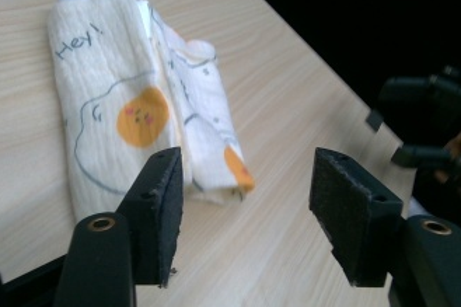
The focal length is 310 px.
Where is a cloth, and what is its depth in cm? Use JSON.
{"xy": [142, 93], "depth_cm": 18.2}
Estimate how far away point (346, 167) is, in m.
0.087
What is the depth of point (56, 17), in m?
0.195
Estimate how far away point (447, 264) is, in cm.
5.6
